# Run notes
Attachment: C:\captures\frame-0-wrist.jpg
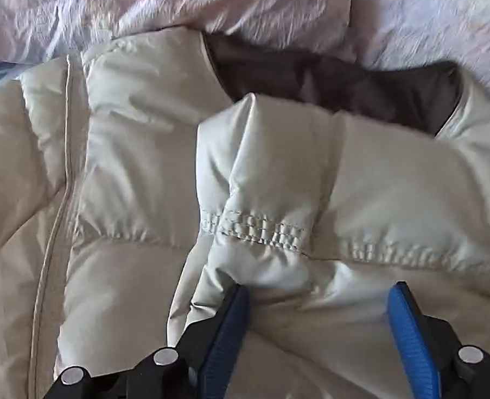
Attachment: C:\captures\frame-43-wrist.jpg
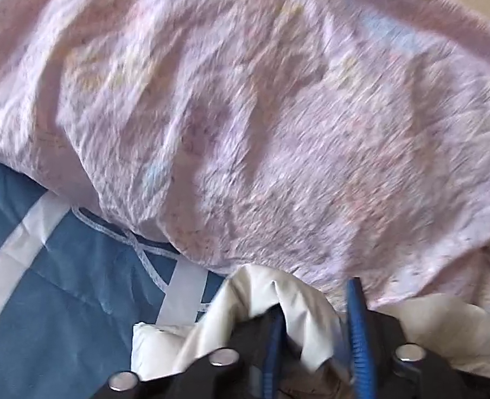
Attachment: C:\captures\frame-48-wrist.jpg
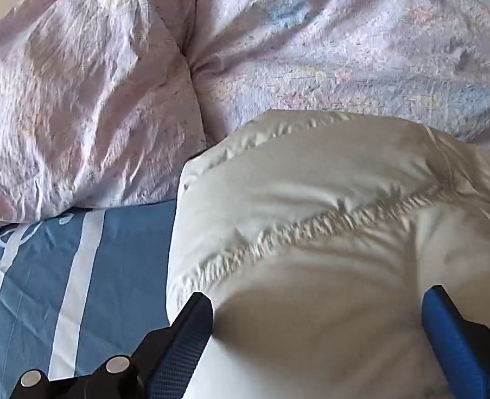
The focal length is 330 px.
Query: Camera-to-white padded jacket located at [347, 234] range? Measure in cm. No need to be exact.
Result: 14 cm.
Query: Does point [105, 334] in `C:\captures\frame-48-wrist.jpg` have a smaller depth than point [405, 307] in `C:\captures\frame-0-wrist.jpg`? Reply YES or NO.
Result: NO.
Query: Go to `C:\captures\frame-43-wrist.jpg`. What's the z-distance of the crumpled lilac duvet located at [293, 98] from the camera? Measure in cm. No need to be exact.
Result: 22 cm.
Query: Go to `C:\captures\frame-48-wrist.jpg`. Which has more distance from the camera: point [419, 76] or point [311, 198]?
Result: Point [419, 76].
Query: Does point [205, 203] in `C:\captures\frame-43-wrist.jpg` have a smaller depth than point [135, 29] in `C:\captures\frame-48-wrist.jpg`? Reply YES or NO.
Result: YES.
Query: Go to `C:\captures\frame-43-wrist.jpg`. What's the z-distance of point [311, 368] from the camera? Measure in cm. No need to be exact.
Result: 9 cm.
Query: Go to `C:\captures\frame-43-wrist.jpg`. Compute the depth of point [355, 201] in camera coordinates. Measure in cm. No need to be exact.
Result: 22 cm.
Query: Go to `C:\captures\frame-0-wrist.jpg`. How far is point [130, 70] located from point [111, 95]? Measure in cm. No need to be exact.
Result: 2 cm.
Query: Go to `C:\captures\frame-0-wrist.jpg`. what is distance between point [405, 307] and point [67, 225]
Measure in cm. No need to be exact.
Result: 15 cm.
